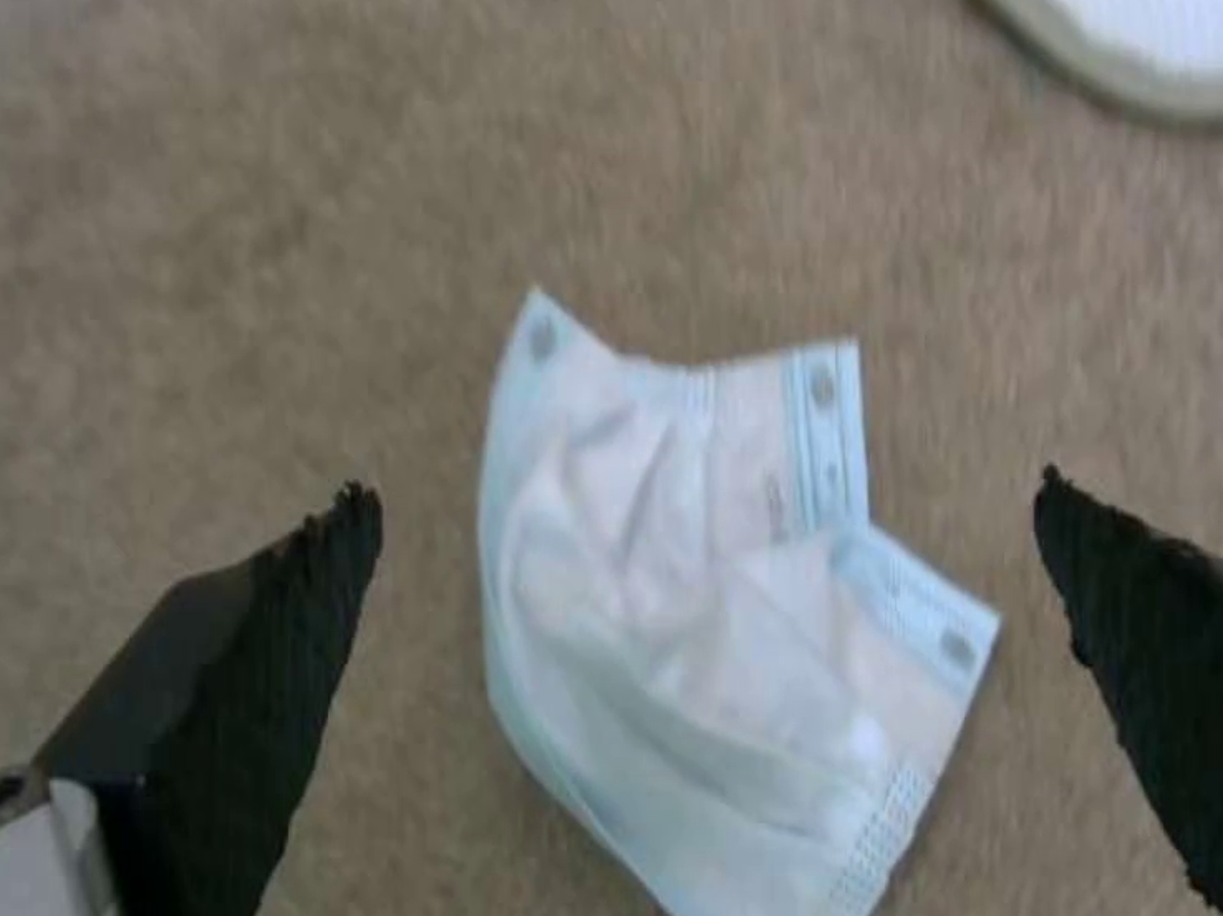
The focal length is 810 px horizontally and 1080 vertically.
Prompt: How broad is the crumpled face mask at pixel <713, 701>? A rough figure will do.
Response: To grasp the crumpled face mask at pixel <713, 701>, the gripper must open about 0.11 m.

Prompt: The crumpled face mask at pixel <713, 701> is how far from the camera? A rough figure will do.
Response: From the viewpoint of this photo, the crumpled face mask at pixel <713, 701> is 0.18 m away.

